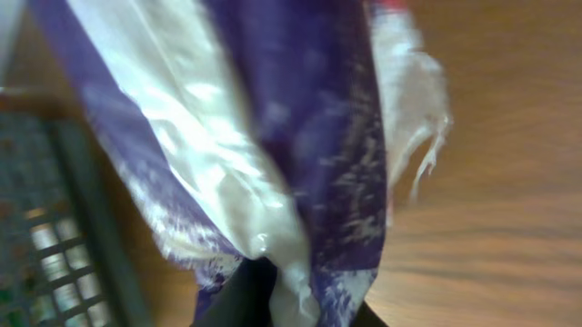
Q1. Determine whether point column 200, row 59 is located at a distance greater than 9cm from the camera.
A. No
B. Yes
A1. B

